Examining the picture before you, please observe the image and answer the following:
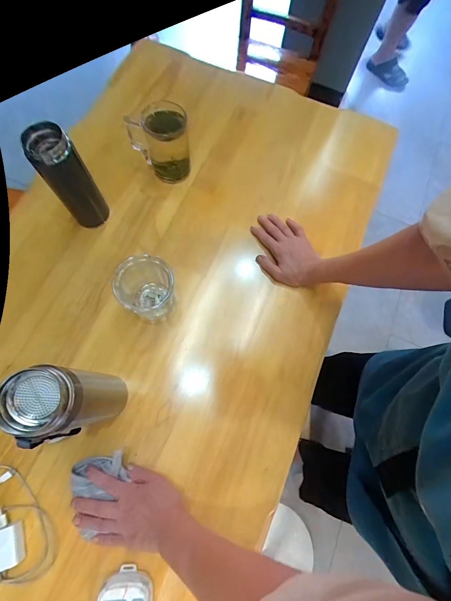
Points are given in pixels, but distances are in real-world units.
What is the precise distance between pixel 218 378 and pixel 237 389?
0.038m

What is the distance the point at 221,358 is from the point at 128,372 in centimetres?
16.8

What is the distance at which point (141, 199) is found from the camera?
631 mm

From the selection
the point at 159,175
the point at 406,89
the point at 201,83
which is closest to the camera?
the point at 159,175

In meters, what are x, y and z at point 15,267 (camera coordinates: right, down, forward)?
(-0.414, -0.065, 0.591)

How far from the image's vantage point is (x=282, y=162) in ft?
2.594

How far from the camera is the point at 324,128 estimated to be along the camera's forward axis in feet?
2.473

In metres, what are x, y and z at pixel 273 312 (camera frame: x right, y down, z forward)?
(0.089, 0.023, 0.559)

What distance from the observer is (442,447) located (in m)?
0.221

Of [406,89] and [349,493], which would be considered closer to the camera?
[349,493]

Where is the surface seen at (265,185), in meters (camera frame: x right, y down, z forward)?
(0.081, -0.237, 0.617)

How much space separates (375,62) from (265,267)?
1.921m

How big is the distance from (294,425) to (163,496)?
231mm

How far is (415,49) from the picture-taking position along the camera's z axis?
5.891ft

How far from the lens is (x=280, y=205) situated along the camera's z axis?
2.124 feet

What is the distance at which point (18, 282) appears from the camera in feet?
1.923

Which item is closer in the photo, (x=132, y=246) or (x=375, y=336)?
(x=132, y=246)

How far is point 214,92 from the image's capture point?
69.0 centimetres

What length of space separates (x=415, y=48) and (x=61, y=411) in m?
2.563

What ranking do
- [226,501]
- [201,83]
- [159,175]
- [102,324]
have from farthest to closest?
[201,83]
[159,175]
[102,324]
[226,501]

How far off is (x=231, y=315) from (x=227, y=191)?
27.0cm

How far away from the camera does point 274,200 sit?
25.16 inches

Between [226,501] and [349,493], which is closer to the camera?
[226,501]
